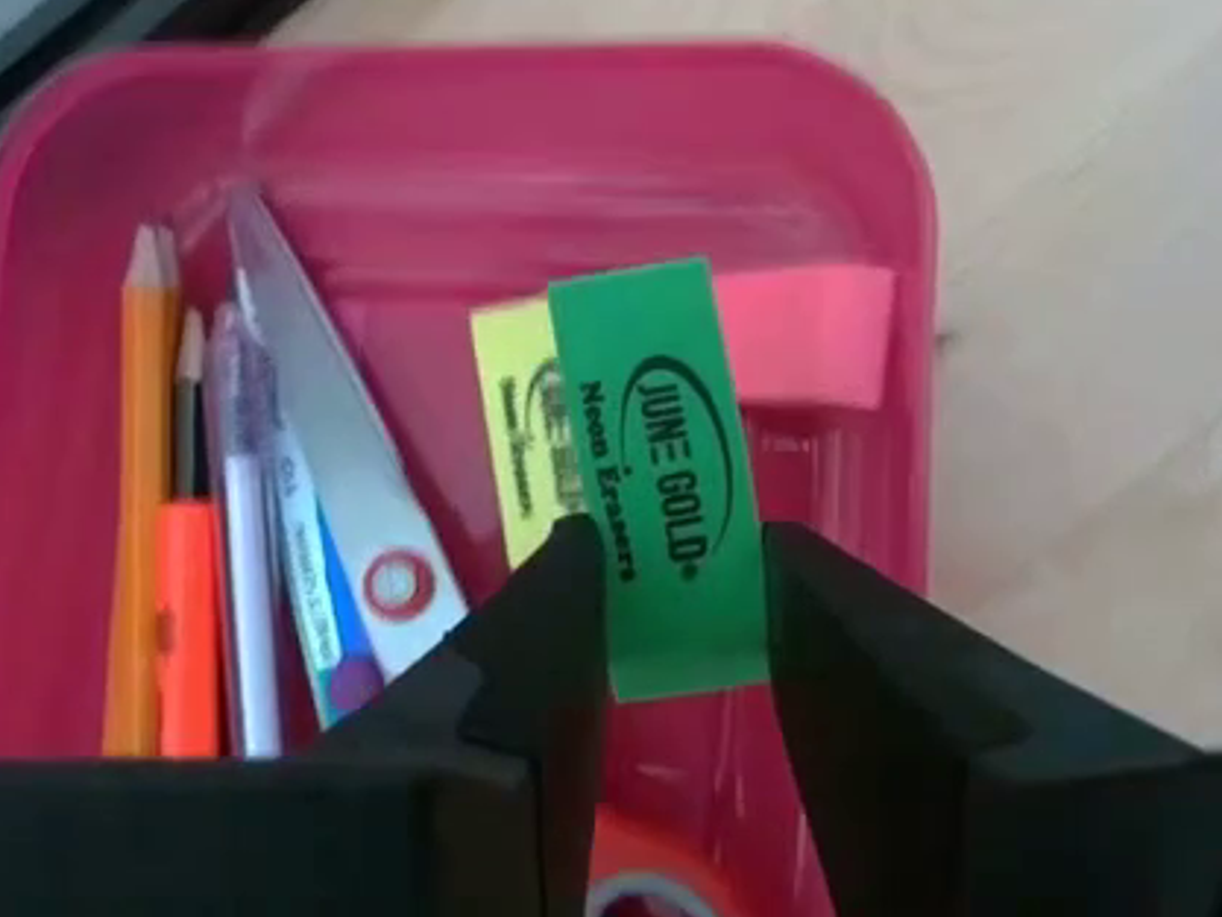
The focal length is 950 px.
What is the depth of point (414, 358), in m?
0.168
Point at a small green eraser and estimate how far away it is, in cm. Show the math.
Pixel: (663, 461)
Opposite edges: (630, 269), (699, 688)
Apparent size = √((699 − 630)² + (688 − 269)²) = 425 px
Actual size ≈ 4.6 cm
Depth = focal length × actual size ÷ apparent size = 950 × 4.6 ÷ 425 = 10.3 cm
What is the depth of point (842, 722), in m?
0.080
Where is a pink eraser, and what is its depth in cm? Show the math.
Pixel: (807, 314)
Opposite edges: (802, 268), (802, 405)
Apparent size = 405 − 268 = 137 px
Actual size ≈ 1.9 cm
Depth = focal length × actual size ÷ apparent size = 950 × 1.9 ÷ 137 = 13.2 cm
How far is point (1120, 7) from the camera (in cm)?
15.8
